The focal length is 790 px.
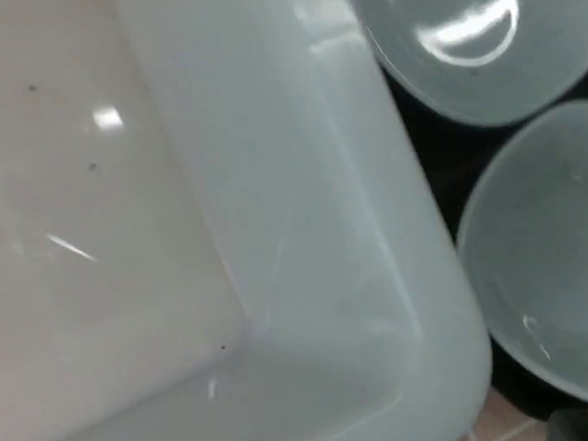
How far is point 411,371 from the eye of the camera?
200 mm

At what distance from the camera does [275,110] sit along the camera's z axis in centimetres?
23.1

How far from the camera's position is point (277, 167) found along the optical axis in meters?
0.25

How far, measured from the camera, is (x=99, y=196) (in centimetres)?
32.4

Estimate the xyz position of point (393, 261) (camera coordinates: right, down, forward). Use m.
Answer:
(0.026, 0.011, 0.206)

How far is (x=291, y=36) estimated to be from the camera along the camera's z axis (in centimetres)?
21.5

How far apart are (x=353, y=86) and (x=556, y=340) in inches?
7.79

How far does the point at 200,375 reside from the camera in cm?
32.0

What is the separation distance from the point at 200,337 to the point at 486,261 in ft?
0.44

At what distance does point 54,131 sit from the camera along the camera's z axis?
324mm

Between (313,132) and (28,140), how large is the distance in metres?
0.15

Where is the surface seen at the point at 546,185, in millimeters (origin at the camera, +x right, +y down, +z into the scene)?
(119, -16, 373)

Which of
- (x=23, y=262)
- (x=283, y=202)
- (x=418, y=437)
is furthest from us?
(x=23, y=262)

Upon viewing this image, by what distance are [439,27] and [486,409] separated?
0.18 m

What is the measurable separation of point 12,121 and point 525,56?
0.757ft

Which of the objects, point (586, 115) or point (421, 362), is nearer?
point (421, 362)

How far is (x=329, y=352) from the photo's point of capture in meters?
0.25

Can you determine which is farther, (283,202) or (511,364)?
(511,364)

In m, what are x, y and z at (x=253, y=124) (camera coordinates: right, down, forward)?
(-0.013, -0.030, 0.250)

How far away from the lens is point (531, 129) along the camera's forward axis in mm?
354

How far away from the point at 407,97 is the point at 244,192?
11.9cm

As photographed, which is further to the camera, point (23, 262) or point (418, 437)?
point (23, 262)

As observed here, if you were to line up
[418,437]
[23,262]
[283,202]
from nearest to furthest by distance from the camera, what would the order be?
[418,437] < [283,202] < [23,262]
